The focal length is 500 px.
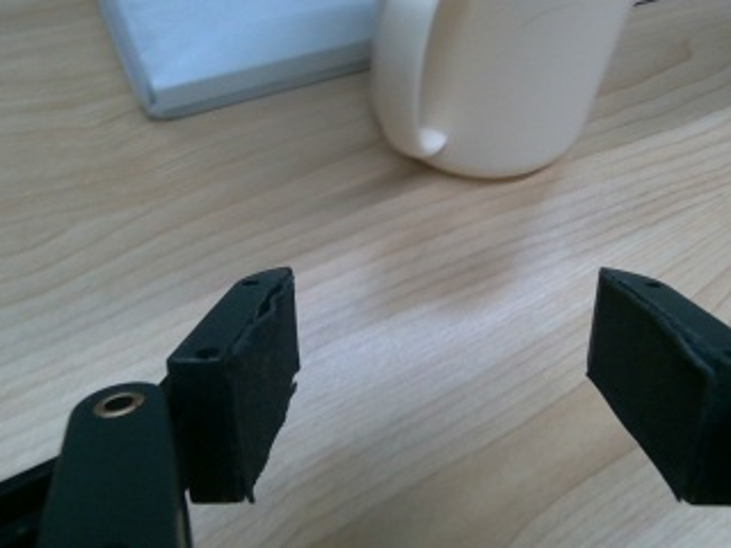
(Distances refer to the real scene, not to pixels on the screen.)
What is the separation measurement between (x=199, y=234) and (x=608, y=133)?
0.17 metres

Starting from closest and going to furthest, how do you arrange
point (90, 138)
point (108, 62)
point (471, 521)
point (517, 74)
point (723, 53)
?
point (471, 521), point (517, 74), point (90, 138), point (108, 62), point (723, 53)

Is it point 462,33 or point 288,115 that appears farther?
point 288,115

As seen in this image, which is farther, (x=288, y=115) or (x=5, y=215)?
(x=288, y=115)

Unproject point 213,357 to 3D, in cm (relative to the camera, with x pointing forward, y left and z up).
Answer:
(6.9, 2.1, -1.1)

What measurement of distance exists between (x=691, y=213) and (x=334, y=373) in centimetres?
14.3

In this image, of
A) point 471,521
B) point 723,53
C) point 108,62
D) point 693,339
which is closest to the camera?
point 693,339

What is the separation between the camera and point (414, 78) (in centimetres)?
13.6

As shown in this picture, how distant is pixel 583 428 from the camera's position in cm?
13.1

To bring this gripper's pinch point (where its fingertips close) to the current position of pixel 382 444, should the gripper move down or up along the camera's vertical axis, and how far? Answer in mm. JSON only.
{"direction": "down", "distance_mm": 37}

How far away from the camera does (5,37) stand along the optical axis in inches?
8.75

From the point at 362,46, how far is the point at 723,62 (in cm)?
17.9

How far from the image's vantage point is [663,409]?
0.240ft

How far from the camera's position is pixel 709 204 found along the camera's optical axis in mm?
178

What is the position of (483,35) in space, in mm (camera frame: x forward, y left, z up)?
(137, -33, 67)

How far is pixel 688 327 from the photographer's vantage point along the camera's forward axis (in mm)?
71

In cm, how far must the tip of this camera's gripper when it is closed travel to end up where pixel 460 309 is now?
4.1

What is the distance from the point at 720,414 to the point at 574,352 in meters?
0.08

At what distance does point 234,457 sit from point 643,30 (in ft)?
0.92

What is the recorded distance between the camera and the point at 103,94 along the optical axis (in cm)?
20.2

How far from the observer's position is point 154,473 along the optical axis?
0.06 m

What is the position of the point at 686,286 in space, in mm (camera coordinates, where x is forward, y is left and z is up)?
(158, -107, -4)

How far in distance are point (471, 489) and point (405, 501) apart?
0.02 meters

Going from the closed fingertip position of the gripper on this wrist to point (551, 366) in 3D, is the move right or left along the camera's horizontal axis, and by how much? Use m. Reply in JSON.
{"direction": "right", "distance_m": 0.038}

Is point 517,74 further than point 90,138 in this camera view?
No

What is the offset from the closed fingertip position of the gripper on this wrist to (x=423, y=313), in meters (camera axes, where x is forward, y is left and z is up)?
(0.037, -0.001, -0.005)

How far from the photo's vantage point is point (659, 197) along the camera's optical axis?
0.18 meters
